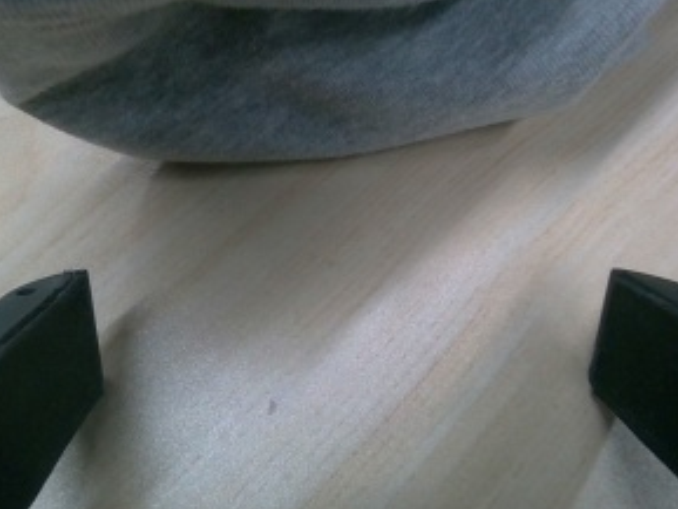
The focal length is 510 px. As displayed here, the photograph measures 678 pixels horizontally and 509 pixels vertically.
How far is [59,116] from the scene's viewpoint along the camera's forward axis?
87 millimetres

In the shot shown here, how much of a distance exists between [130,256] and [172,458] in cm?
4.3

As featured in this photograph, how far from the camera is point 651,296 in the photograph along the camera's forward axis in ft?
0.259

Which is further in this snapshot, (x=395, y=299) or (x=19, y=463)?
(x=395, y=299)

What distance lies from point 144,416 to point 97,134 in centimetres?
5.4

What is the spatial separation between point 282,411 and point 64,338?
1.64 inches

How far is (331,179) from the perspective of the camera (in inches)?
4.70

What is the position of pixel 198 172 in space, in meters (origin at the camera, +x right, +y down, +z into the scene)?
(-0.033, -0.019, 0.117)

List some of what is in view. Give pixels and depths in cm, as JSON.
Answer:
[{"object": "crumpled grey garment", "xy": [313, 64], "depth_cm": 9.7}]

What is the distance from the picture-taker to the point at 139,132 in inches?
3.70

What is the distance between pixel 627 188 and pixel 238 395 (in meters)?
0.101

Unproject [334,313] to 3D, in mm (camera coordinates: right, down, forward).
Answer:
(-1, 12, 105)

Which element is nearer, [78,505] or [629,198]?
[78,505]

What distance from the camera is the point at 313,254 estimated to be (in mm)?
110

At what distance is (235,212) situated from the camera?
11.3 centimetres

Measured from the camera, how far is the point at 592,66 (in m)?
0.118

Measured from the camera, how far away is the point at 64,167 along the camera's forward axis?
0.377 feet

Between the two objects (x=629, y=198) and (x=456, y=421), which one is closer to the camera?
(x=456, y=421)
